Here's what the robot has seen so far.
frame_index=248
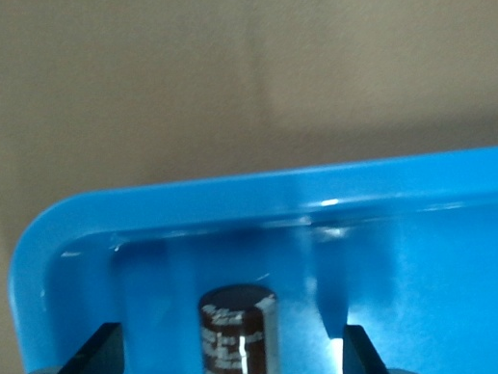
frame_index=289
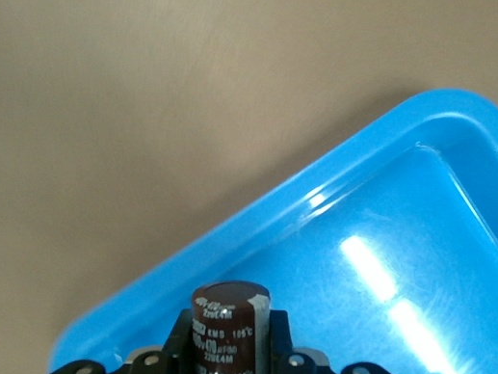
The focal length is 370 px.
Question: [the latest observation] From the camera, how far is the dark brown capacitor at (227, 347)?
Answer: 12.5 cm

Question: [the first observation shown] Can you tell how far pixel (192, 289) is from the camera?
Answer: 15.2 cm

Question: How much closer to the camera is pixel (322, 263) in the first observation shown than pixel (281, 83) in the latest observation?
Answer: 6.1 cm

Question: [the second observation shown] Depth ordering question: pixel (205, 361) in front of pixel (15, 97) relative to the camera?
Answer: yes

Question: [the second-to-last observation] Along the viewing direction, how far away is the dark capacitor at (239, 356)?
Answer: 12.6 cm

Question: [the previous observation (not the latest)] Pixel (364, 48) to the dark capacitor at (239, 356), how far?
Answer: 12.0 cm

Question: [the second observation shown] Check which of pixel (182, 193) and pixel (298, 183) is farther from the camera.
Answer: pixel (182, 193)

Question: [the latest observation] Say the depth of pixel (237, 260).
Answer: 20.4 cm

